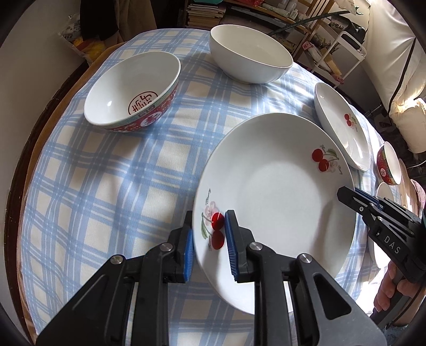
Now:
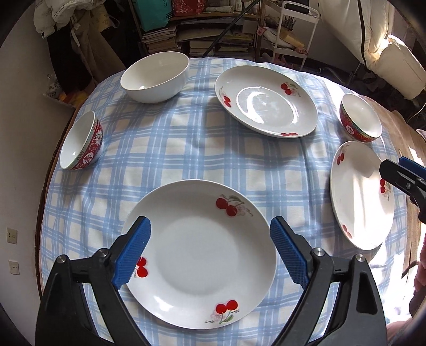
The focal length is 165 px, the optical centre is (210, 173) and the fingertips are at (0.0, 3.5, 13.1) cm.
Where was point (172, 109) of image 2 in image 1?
[265, 98]
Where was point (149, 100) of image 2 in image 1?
[235, 74]
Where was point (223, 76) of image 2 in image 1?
[318, 89]
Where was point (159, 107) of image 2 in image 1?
[246, 88]
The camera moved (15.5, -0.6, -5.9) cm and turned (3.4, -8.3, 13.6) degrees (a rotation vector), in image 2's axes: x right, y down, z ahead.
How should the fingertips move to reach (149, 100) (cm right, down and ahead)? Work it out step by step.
Same point in image 1: (235, 74)
Lens distortion: too large to triangulate
Depth by eye ~ 25.9 cm
Right of the camera ~ -11.0 cm
Down from the camera ~ -13.0 cm
Offset = (right, down, depth) - fingertips = (-11.0, -13.0, 25.9) - (0.0, 3.5, 13.1) = (-11.0, -16.5, 12.8) cm
Between the fingers? no
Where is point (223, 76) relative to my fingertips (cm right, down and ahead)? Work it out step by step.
Same point in image 1: (318, 89)
Lens distortion: too large to triangulate
Depth by eye ~ 25.8 cm
Right of the camera ~ 2.2 cm
Down from the camera ~ -17.3 cm
Offset = (right, down, depth) - fingertips = (2.2, -17.3, 25.8) - (0.0, 3.5, 13.1) = (2.2, -20.8, 12.7) cm
Between the fingers? no
